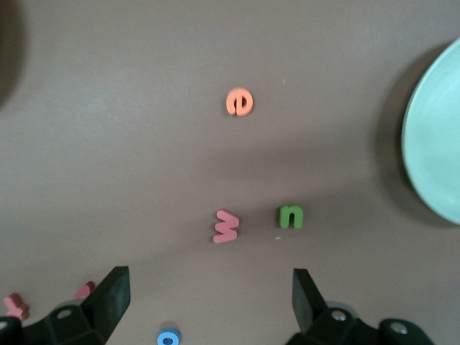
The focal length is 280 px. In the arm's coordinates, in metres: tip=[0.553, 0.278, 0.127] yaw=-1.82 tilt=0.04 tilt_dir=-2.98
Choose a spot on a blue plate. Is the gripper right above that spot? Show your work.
Blue plate: at (430, 143)
Where the gripper would land: (218, 212)
Offset right in the picture: about 0.219 m
Offset up in the picture: about 0.069 m
Picture right, in the arm's axes = (cos(yaw), sin(yaw)) = (cos(-1.82), sin(-1.82)) = (-0.247, -0.969)
Picture up, in the arm's axes = (-sin(yaw), cos(yaw)) = (0.969, -0.247)
Move = offset right * picture right + offset up * picture up = 0.219 * (-0.247, -0.969) + 0.069 * (0.969, -0.247) = (0.013, -0.229) m
Target = tip + move = (0.553, 0.278) + (0.013, -0.229) = (0.566, 0.049) m
Length of the move = sqrt(0.013^2 + (-0.229)^2) = 0.229 m
Lined up (within 0.02 m)? 0.229 >= 0.02, so no
